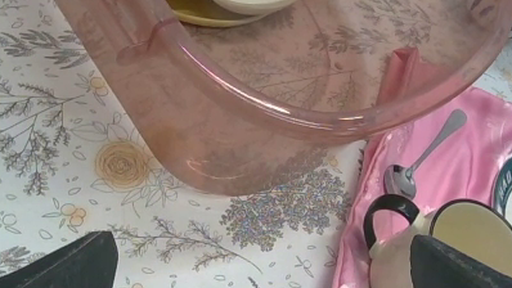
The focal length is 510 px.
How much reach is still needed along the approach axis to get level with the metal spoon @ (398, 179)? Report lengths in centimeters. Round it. roughly 20 cm
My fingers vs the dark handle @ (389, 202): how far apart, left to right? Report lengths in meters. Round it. 0.09 m to the right
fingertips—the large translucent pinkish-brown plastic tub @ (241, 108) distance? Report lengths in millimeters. roughly 106 mm
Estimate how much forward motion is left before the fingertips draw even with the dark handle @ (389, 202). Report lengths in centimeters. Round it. roughly 14 cm
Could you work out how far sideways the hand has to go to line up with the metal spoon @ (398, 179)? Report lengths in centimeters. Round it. 12 cm to the right
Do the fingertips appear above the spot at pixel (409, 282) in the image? yes
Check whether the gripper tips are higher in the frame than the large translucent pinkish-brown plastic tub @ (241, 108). no
